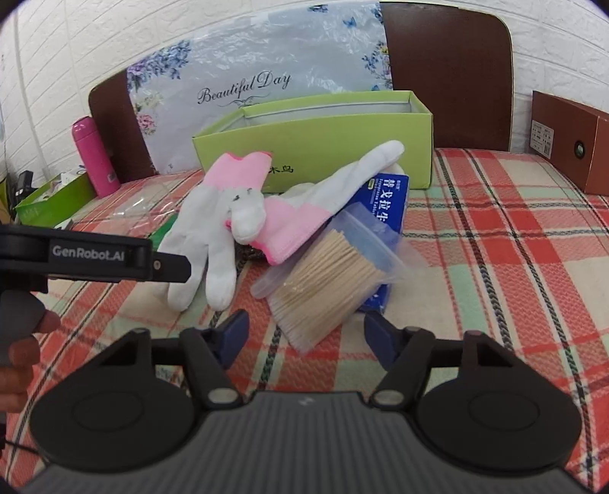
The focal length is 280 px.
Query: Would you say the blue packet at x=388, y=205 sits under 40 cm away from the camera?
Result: Yes
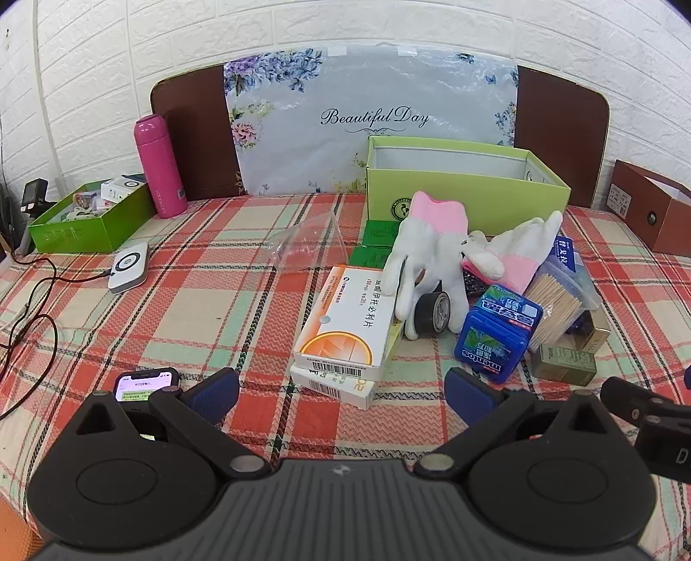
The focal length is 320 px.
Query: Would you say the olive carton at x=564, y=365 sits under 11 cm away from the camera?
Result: No
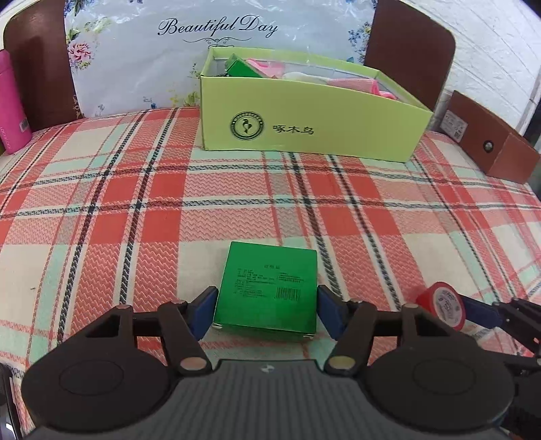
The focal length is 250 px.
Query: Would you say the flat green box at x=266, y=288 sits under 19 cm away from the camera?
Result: Yes
